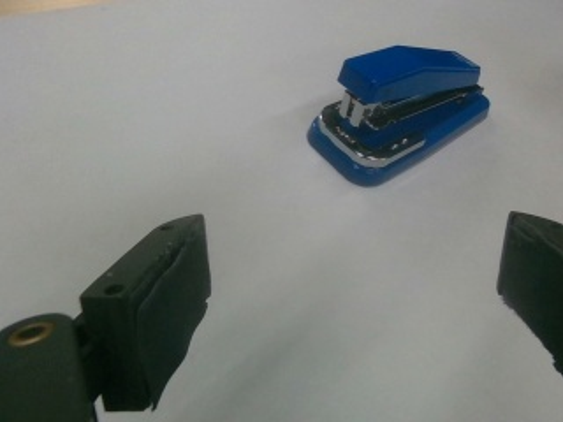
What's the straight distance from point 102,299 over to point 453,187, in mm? 201 millimetres.
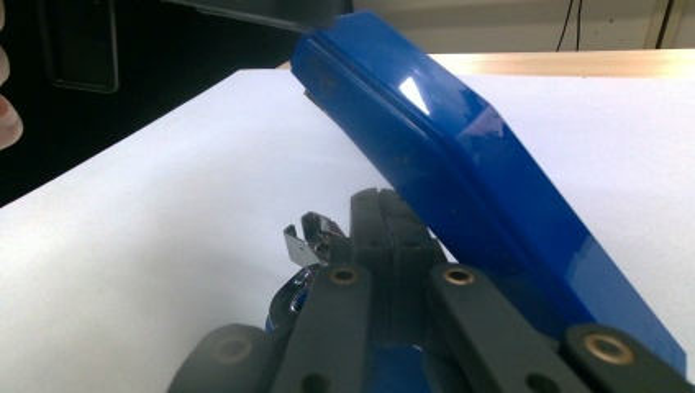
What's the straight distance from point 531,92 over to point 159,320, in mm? 262 millimetres.
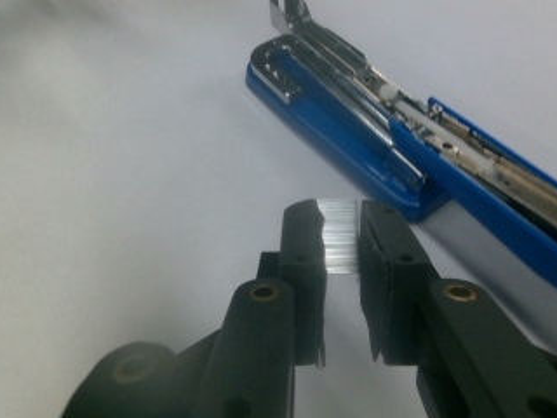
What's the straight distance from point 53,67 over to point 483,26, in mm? 272 millimetres.
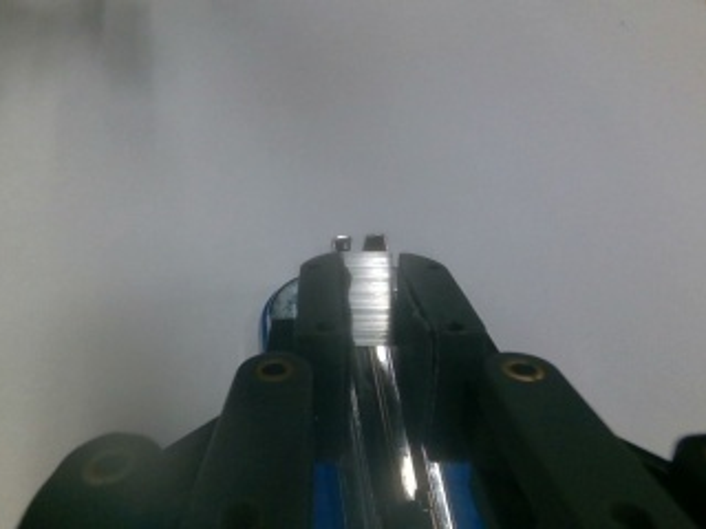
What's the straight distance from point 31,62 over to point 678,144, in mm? 299 millimetres.
